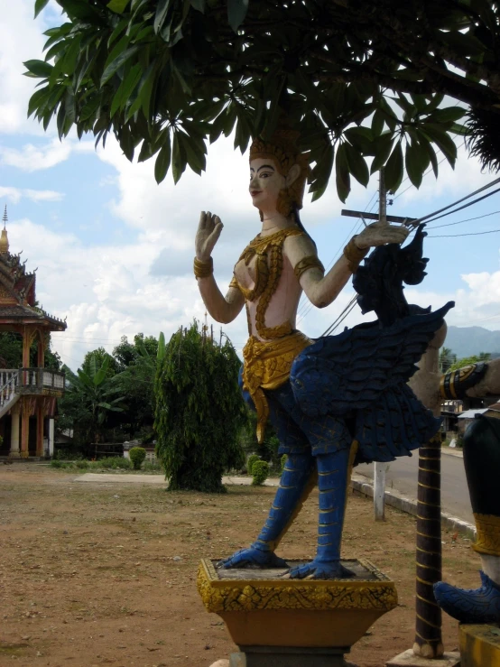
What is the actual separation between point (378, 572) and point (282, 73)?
7.36ft

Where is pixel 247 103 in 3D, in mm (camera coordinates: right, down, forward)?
(-12, -1183, 3736)

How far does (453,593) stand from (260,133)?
7.44 ft

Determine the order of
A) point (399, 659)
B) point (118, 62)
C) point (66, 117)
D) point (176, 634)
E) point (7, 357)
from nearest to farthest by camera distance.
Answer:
point (118, 62) → point (66, 117) → point (399, 659) → point (176, 634) → point (7, 357)

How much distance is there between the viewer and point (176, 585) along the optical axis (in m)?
6.55

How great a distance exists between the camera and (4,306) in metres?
21.7

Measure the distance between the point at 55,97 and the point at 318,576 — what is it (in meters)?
2.27

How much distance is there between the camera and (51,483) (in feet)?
49.6

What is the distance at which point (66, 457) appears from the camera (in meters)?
24.5

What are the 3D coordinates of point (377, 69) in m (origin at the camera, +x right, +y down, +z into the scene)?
(0.61, -1.26, 3.48)

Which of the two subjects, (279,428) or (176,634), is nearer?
(279,428)

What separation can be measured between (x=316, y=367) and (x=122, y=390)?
23.5 meters

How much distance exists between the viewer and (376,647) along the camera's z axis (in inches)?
189

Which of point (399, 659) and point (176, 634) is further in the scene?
point (176, 634)

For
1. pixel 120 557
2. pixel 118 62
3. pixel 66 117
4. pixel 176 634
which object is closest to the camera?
pixel 118 62

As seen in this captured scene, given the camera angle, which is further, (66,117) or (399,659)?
(399,659)

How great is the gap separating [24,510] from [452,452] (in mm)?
19170

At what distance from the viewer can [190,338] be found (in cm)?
1346

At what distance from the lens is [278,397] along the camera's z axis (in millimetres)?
3273

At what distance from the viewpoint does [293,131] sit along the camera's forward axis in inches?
140

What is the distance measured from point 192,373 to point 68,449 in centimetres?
1456

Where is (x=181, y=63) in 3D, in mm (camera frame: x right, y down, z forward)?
(-231, -913, 2459)

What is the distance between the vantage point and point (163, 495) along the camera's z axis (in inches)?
515
